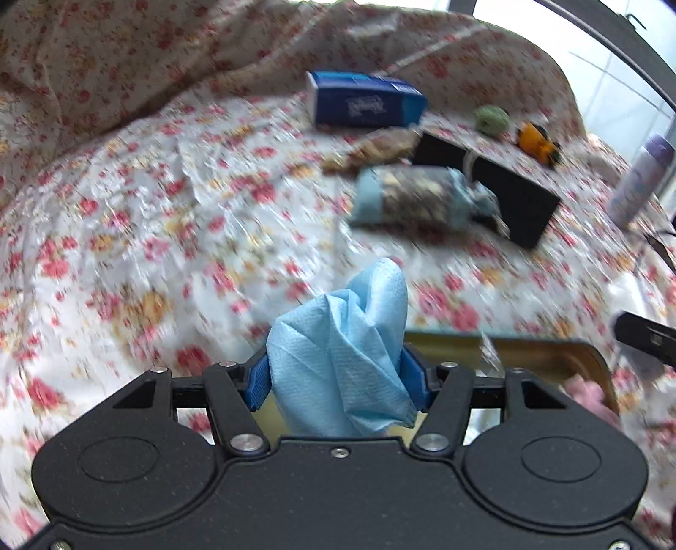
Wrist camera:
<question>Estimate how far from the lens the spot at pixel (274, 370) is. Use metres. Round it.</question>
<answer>~0.12 m</answer>
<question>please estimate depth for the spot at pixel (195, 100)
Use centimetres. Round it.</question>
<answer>~42 cm</answer>
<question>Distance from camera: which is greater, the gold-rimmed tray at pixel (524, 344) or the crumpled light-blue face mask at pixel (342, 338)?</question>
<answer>The gold-rimmed tray</answer>
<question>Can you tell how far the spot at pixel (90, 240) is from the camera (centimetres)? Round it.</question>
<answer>~23 cm</answer>
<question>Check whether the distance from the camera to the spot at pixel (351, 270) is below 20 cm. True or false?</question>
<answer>False</answer>
